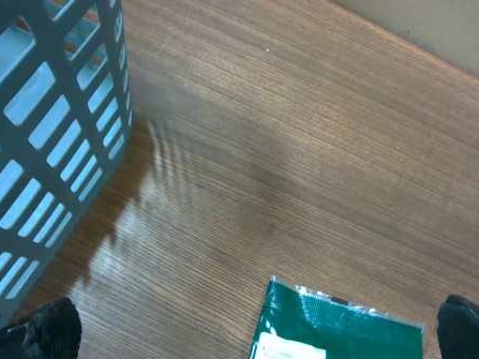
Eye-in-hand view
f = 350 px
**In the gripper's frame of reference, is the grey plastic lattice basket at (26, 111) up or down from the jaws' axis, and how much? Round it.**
up: 4 cm

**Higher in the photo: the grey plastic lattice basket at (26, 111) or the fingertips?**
the grey plastic lattice basket at (26, 111)

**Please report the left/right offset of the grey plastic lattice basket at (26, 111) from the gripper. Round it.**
left: 10 cm

